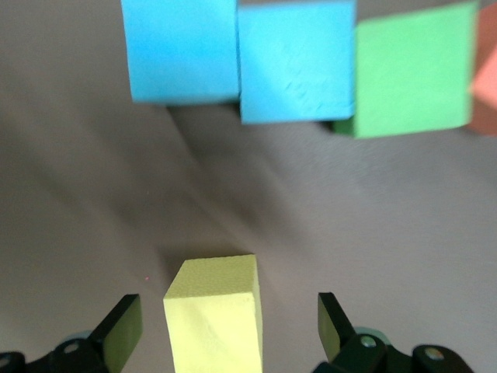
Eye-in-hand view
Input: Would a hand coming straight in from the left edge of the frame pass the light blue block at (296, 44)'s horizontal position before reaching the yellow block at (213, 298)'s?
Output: No
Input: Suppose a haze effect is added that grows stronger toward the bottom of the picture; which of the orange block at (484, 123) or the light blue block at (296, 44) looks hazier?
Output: The orange block
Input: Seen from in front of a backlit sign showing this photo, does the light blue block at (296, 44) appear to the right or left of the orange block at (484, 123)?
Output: Left
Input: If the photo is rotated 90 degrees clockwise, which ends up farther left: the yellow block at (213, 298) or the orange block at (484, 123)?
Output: The yellow block
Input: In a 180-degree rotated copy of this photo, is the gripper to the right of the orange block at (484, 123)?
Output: Yes
